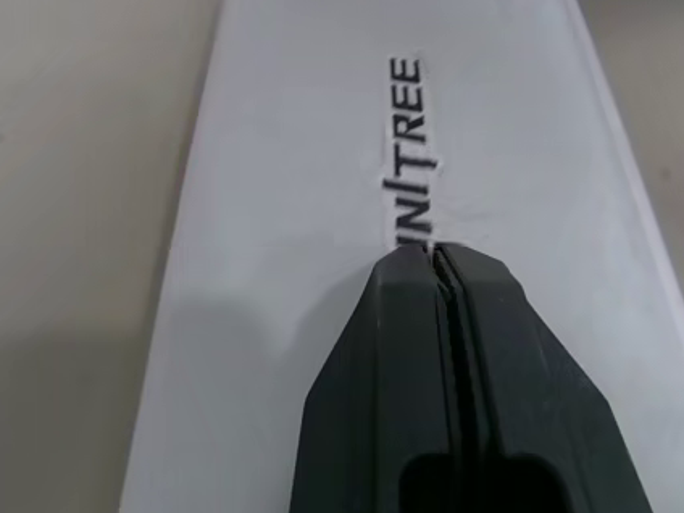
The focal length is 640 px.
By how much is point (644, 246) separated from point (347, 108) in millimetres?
61

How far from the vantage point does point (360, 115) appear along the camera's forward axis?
0.402ft

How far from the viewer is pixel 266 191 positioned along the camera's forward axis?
117 mm

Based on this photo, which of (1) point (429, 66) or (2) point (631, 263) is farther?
(1) point (429, 66)

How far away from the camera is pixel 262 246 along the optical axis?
0.112m

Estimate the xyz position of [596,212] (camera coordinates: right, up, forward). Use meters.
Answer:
(0.046, 0.008, 0.111)

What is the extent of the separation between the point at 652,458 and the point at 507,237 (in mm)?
40

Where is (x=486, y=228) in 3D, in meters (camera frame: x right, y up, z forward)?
(0.025, 0.005, 0.107)

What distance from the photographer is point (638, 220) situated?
0.111m

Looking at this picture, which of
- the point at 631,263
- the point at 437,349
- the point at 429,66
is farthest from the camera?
the point at 429,66

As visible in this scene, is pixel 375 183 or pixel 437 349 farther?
pixel 375 183

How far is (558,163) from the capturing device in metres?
0.116

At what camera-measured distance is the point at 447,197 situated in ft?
0.363

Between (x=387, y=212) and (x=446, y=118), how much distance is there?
25 mm

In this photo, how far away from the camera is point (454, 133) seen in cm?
11.8

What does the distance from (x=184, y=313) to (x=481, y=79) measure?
2.87 inches

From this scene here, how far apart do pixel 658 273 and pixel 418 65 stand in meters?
0.062

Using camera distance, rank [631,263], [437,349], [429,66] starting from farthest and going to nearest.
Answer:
[429,66]
[631,263]
[437,349]

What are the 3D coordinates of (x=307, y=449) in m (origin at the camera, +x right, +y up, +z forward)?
(-0.003, -0.019, 0.064)

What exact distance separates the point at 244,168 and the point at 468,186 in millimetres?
42

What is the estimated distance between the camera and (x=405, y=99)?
12.3 centimetres

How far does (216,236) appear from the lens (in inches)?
4.55

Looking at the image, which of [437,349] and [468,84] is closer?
[437,349]
